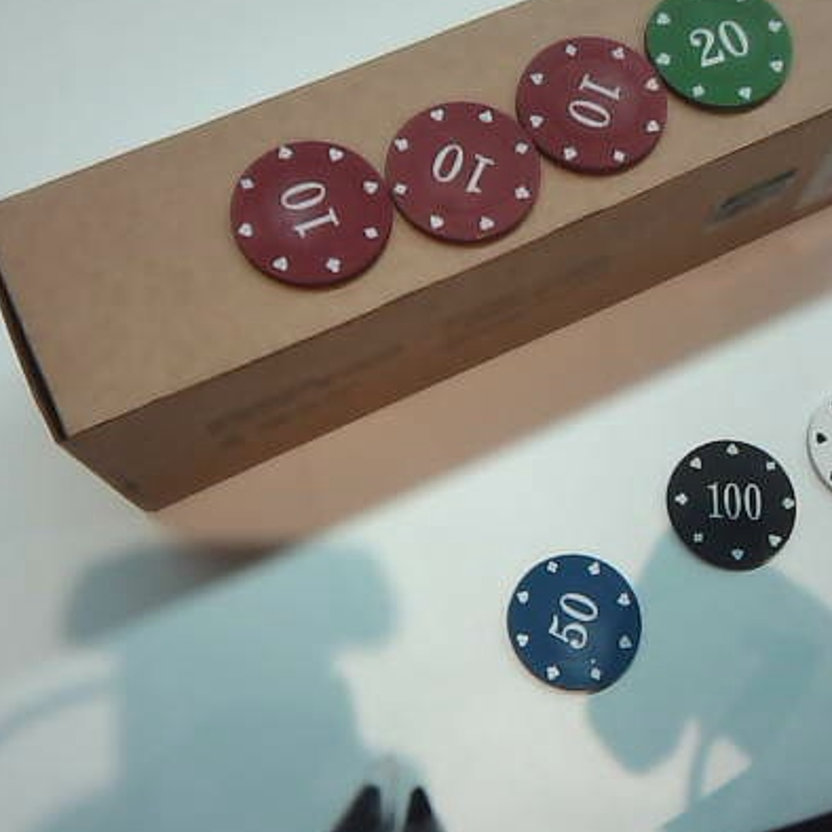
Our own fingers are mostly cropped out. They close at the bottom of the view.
How far is the chip at pixel x=575, y=621 beyond where the jaws currently end, along the gripper axis, in m? Answer: approx. 0.153 m
In a straight line, how far is the cardboard box at pixel x=180, y=368 from the fingertips, in m? Answer: approx. 0.152 m
In order to align with the chip at pixel x=575, y=621, should the arm translate left or right? Answer: right
